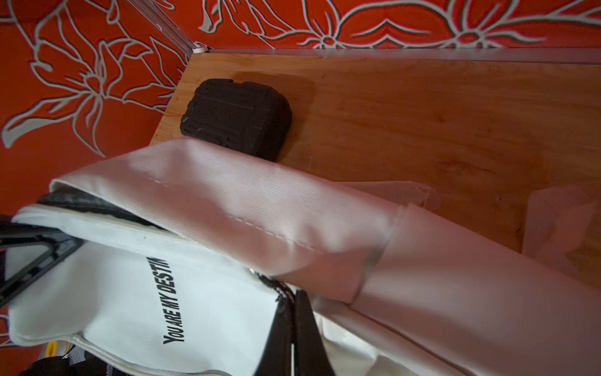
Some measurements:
> distance from camera to point 464,17?
291 millimetres
> For this image, determine the depth of point 410,33.
342 millimetres
> Let me know how far beyond point 542,219 point 451,24 sits along the viewing direction.
78 millimetres
